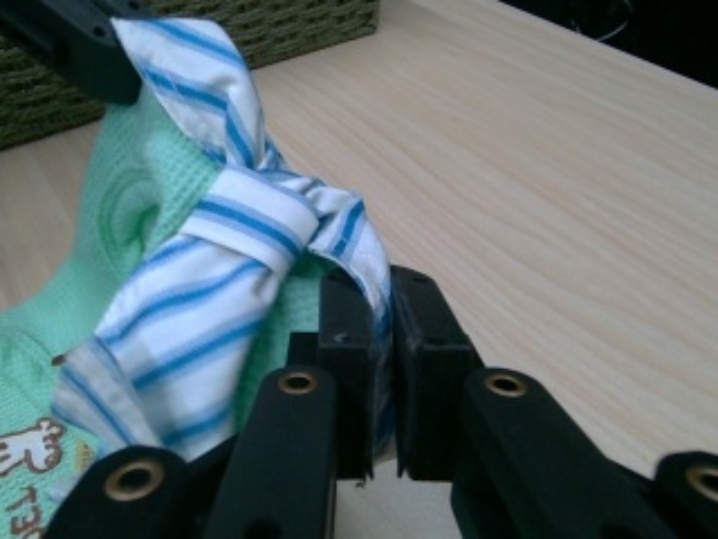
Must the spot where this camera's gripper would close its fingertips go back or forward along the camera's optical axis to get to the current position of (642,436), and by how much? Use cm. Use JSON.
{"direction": "forward", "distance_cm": 7.4}

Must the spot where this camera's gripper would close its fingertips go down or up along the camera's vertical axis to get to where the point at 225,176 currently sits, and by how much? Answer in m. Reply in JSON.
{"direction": "up", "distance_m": 0.024}

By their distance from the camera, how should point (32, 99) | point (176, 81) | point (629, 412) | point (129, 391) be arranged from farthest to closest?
1. point (32, 99)
2. point (629, 412)
3. point (176, 81)
4. point (129, 391)

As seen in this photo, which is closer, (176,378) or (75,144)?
(176,378)

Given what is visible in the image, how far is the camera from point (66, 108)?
0.941 ft

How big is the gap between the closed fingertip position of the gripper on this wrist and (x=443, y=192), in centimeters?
17.3

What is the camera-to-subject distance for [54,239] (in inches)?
9.19

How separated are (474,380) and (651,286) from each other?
0.204 meters

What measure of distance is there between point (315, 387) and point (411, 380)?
1.6 cm

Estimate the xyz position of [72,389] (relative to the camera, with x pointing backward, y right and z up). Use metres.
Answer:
(-0.079, -0.049, -0.020)

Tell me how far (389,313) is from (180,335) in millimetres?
37

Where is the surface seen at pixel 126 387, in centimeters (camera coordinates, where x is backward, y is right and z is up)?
(-7.9, -3.9, -2.0)

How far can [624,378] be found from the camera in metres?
0.203

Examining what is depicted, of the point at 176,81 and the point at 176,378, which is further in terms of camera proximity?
the point at 176,81

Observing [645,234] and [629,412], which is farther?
[645,234]

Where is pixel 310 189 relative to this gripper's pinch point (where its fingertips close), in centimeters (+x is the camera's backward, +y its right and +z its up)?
(1.3, -1.1, 2.3)

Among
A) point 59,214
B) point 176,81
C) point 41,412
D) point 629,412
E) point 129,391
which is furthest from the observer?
point 59,214

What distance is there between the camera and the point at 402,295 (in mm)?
91

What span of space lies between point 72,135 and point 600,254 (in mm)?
310

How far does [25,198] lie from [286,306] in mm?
231

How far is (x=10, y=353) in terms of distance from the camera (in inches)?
7.07

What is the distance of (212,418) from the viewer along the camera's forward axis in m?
0.082

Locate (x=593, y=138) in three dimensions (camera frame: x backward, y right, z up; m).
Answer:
(-0.316, 0.146, 0.082)

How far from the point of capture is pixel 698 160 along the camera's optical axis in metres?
0.305

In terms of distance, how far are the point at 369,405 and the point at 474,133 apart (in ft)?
0.885

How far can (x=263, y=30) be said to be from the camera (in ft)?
1.128

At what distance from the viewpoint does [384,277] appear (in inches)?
3.80
